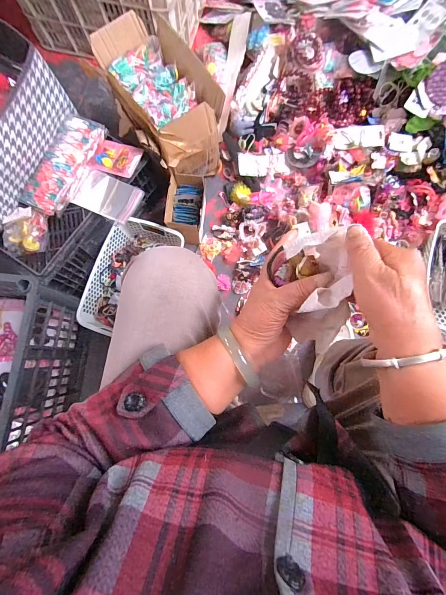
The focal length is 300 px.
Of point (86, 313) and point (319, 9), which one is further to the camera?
point (319, 9)

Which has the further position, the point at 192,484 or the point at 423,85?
the point at 423,85

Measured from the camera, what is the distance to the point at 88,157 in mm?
673

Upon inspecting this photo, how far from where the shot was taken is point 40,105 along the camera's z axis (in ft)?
1.931

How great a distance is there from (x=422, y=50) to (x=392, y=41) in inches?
3.37

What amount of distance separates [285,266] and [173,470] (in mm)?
215

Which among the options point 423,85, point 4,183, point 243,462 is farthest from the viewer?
point 423,85

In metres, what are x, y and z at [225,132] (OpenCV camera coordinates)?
(0.007, -0.490, 0.888)

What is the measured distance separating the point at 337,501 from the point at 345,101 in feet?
3.252

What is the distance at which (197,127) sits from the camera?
682 mm

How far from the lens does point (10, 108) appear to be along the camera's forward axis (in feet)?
1.731

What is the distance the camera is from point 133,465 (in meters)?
0.241

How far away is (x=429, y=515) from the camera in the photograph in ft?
0.756

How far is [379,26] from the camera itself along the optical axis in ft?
2.717

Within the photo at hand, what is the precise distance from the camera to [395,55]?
2.639ft

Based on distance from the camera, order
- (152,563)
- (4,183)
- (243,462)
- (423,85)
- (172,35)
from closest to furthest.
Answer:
(152,563)
(243,462)
(4,183)
(172,35)
(423,85)

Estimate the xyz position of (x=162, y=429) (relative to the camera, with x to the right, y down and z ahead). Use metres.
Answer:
(-0.056, 0.123, 0.278)

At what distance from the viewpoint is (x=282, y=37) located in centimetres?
86.4

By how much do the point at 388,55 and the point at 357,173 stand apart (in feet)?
1.027

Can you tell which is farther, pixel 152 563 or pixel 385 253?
pixel 385 253

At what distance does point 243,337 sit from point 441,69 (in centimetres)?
91.0

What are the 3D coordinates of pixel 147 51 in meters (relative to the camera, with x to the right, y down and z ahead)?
(-0.183, -0.596, 0.723)

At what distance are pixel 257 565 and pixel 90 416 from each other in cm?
18.1
